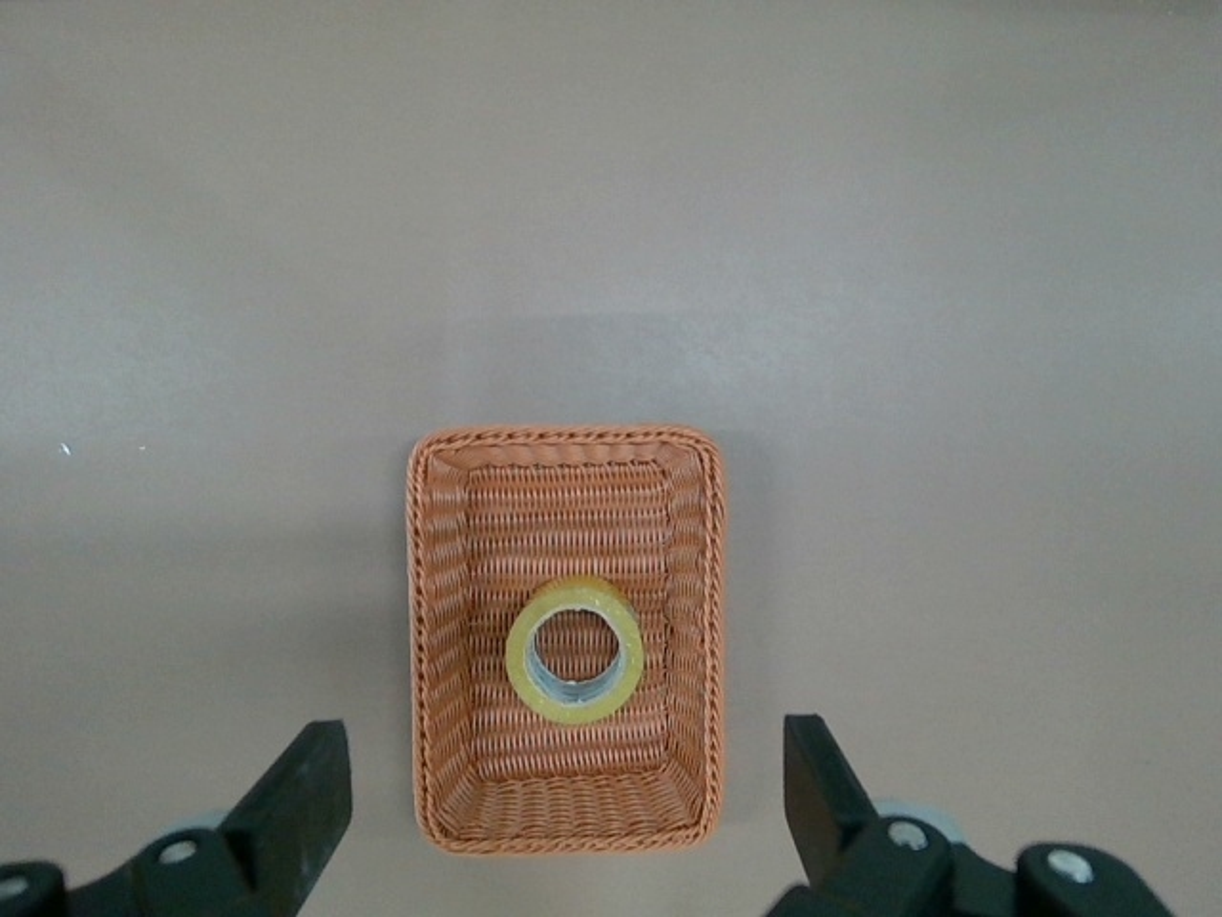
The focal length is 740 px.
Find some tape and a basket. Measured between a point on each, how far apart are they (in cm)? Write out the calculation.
Tape: pixel (566, 702), depth ~ 59.8 cm
Basket: pixel (516, 507), depth ~ 62.7 cm
Offset in the image plane ~ 16.2 cm
Depth offset = 62.7 - 59.8 = 2.9 cm
Straight-line distance = sqrt(offset in the image plane**2 + depth offset**2) = sqrt(16.2**2 + 2.9**2) = 16.5 cm
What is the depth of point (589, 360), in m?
0.62
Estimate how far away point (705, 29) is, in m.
0.61
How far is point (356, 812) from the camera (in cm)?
63.7
